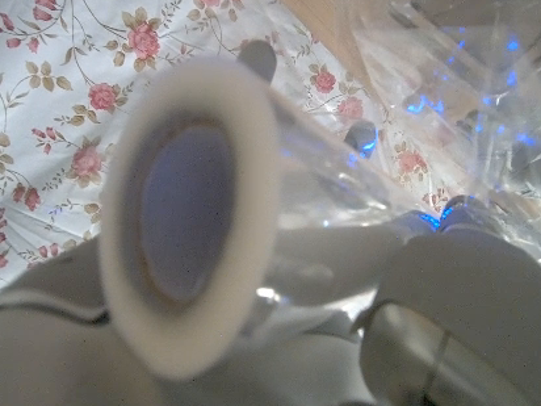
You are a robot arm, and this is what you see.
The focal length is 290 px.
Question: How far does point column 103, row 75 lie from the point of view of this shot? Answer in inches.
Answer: 23.4 in

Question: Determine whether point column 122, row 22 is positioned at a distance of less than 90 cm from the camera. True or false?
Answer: true

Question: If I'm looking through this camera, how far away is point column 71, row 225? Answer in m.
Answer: 0.598 m

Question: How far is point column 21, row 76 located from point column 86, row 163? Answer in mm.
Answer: 164 mm

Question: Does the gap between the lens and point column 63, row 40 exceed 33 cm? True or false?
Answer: true

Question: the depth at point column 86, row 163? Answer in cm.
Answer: 60.2 cm

